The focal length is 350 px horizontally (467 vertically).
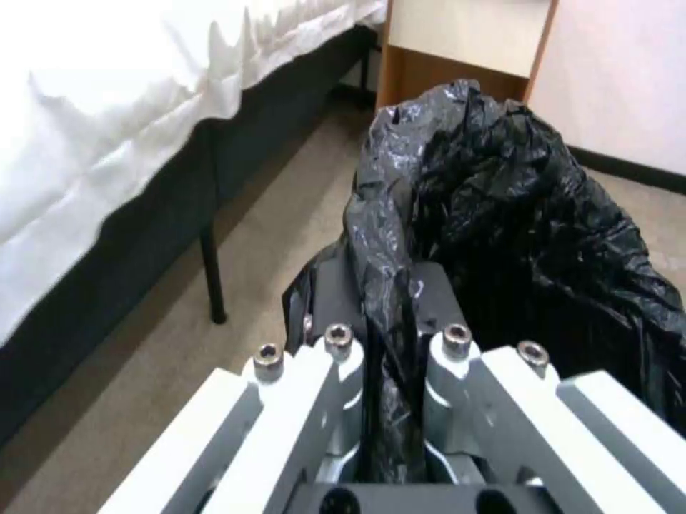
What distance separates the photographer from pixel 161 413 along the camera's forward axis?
54.7 centimetres

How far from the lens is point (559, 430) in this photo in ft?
0.21

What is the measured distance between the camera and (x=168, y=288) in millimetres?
713

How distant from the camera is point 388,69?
100.5 centimetres

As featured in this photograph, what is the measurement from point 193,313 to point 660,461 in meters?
0.71

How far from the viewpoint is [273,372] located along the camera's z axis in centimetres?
8.7

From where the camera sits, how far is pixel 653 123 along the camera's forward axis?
1123mm

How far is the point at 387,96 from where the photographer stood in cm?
108.4

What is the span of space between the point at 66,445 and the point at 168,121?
0.43 meters

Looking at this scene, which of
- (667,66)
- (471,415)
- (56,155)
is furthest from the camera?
(667,66)

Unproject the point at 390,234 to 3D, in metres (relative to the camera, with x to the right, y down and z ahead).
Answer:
(0.015, -0.005, 0.110)

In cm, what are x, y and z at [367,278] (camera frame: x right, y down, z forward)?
(0.7, 0.5, 10.3)

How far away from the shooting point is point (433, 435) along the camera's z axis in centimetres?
9.6

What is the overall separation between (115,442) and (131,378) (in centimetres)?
8.8

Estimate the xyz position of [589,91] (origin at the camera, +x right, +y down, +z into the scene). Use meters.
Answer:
(0.820, -0.411, 1.149)

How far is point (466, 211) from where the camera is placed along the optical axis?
6.53 inches

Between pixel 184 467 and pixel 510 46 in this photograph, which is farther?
pixel 510 46

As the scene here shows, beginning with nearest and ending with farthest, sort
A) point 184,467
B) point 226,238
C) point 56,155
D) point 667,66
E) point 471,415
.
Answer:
point 184,467
point 471,415
point 56,155
point 226,238
point 667,66

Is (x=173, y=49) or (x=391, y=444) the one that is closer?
(x=391, y=444)

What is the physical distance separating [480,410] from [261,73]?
19.39 inches

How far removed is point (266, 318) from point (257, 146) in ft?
0.81

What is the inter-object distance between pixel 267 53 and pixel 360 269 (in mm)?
448

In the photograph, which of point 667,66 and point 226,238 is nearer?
point 226,238
